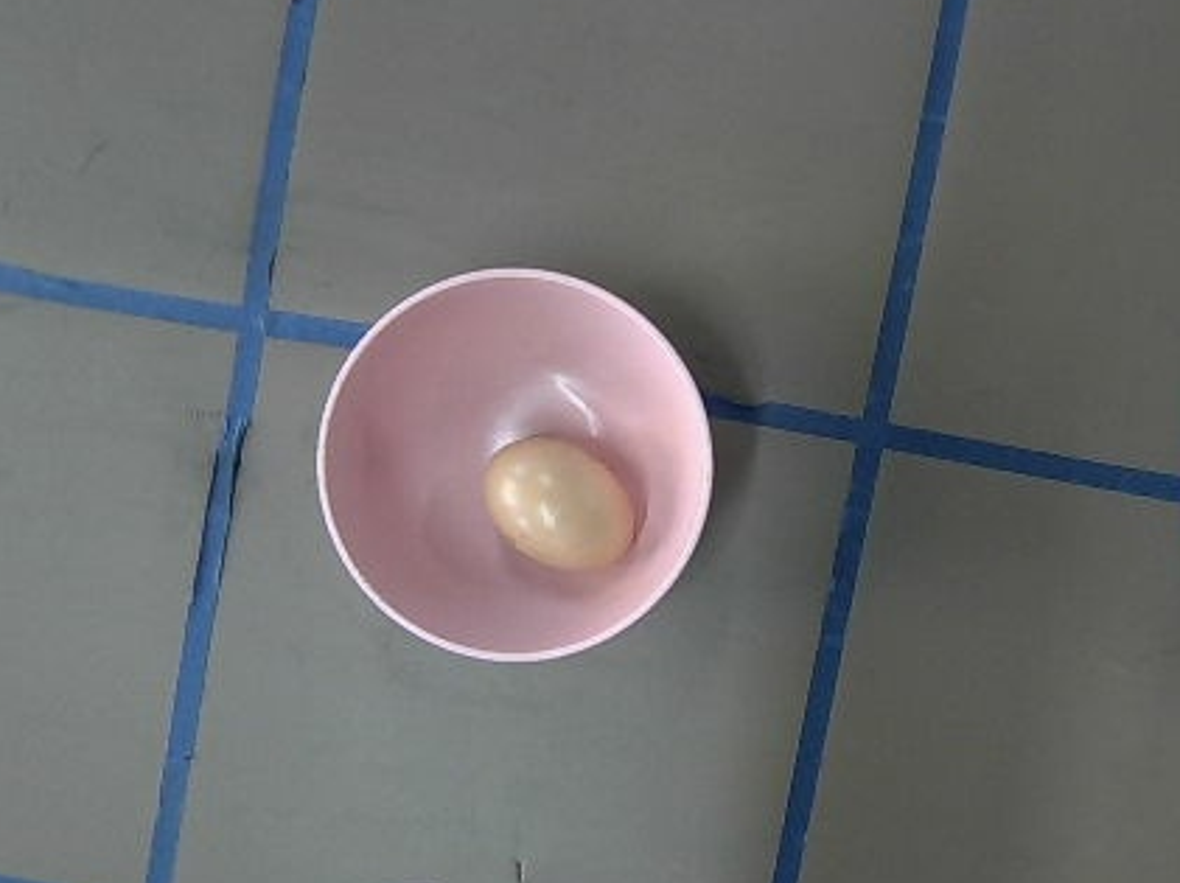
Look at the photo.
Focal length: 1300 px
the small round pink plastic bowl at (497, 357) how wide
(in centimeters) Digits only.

13.5

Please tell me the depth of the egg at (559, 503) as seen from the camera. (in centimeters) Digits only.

46.1

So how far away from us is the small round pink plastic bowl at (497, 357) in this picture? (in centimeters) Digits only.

48.1

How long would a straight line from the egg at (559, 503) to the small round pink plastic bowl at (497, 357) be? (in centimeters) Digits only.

6.2

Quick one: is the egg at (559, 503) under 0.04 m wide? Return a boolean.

False

